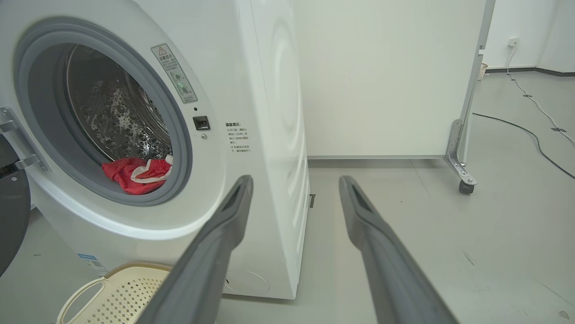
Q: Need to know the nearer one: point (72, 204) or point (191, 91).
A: point (191, 91)
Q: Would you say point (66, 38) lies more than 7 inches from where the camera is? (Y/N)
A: Y.
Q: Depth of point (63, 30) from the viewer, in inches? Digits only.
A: 11.7
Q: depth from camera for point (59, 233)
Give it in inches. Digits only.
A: 21.3
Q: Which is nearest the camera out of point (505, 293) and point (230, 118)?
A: point (230, 118)
